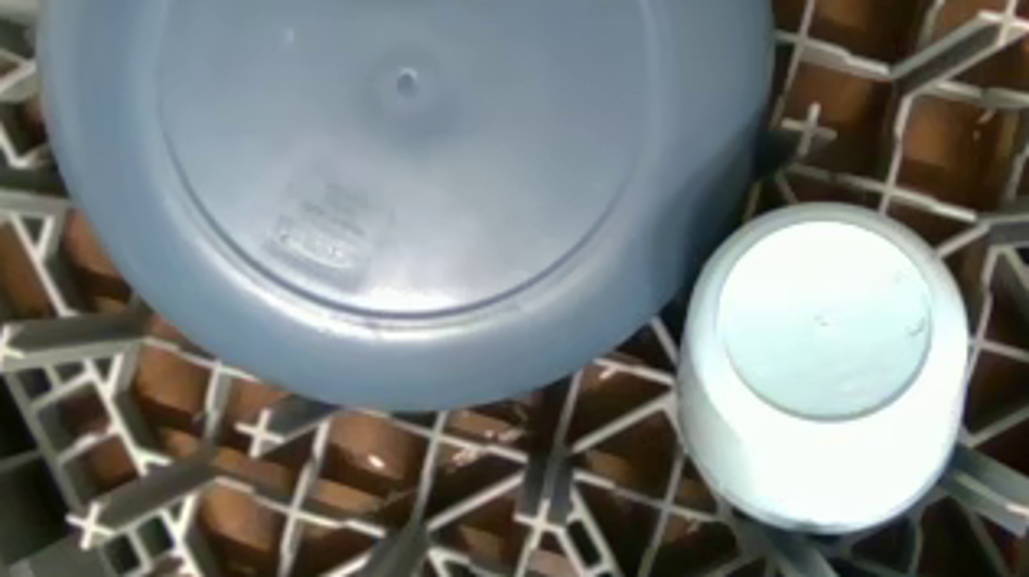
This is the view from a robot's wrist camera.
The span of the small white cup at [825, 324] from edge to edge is 0.06m.
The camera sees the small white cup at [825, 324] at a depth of 0.22m.
